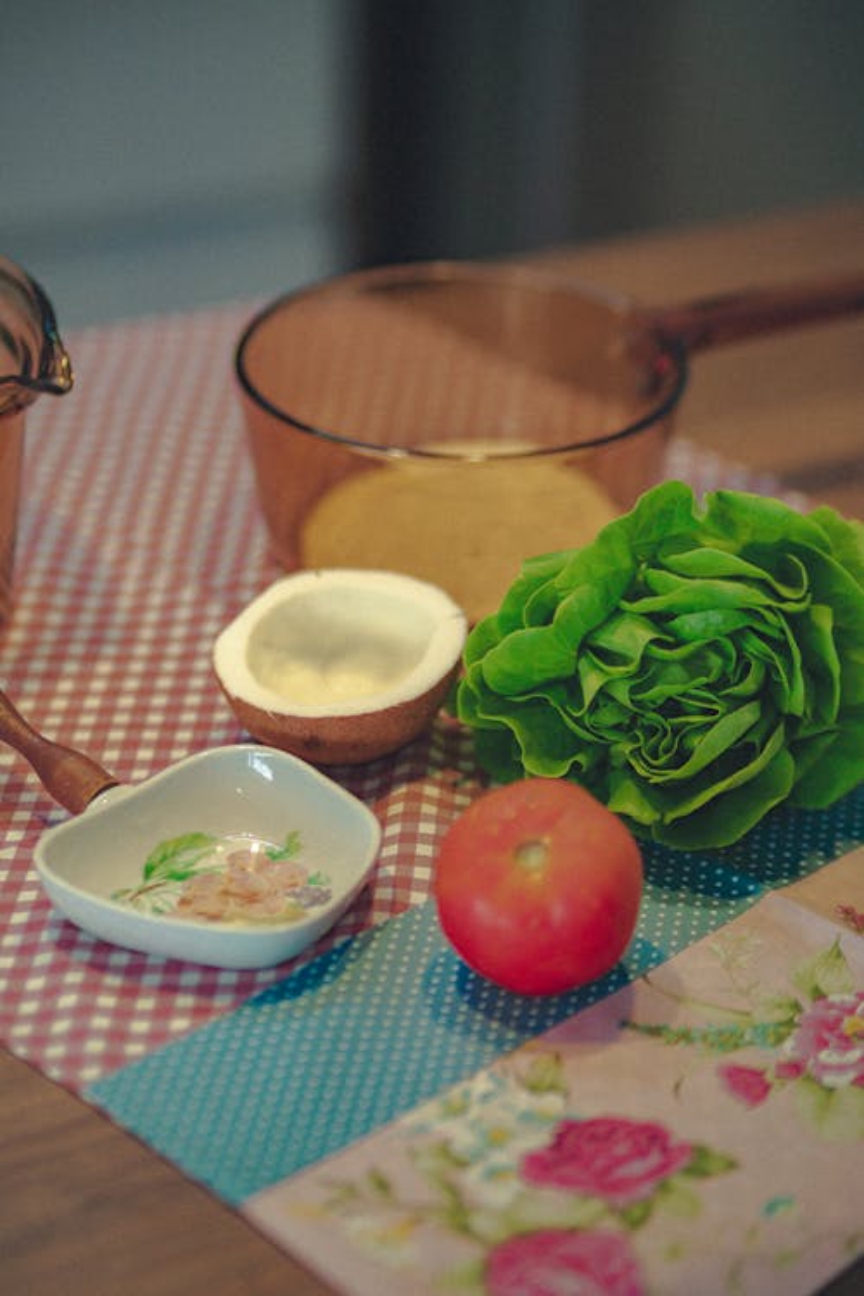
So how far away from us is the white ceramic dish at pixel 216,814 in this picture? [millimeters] 800
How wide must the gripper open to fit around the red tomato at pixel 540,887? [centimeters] 7.0
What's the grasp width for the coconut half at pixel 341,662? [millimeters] 97
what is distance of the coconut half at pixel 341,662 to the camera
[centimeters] 87.3
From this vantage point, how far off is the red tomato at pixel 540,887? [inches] 28.0
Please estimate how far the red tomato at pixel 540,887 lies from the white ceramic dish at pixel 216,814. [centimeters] 14.6
